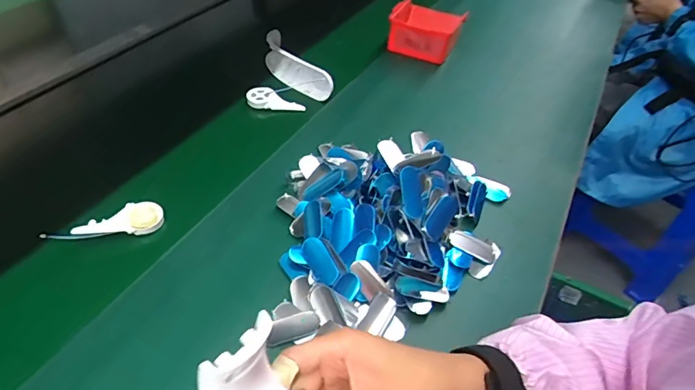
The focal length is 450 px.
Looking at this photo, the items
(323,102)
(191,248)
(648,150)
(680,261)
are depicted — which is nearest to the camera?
(191,248)

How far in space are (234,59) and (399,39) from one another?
1264 millimetres

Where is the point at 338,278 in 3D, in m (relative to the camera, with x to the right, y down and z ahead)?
(-0.009, 0.086, 0.463)

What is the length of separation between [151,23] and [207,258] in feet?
5.737

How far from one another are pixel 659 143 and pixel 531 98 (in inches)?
18.68

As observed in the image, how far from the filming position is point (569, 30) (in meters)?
1.013

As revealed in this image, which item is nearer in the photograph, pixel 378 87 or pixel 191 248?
pixel 191 248

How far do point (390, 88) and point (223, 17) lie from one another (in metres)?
1.193

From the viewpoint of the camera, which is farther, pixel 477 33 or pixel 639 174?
pixel 639 174

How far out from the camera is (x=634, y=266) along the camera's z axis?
1290 mm

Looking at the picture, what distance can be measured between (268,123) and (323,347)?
505mm

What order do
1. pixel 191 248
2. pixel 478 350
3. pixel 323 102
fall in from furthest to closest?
pixel 323 102 > pixel 191 248 > pixel 478 350

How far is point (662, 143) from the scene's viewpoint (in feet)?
3.422

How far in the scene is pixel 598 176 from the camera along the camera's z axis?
114.8 cm

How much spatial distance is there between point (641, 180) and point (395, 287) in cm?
91.6

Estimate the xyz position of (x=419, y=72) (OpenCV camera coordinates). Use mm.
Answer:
(133, -227, 835)

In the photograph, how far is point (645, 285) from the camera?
1287 millimetres

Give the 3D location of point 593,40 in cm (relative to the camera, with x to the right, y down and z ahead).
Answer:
(54.8, -34.6, 101.0)

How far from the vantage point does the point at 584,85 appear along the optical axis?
78.6 centimetres

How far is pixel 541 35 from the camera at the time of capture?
0.976 m

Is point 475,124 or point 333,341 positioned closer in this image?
point 333,341

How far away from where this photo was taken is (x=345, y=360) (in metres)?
0.285

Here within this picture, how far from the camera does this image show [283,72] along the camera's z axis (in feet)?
2.535
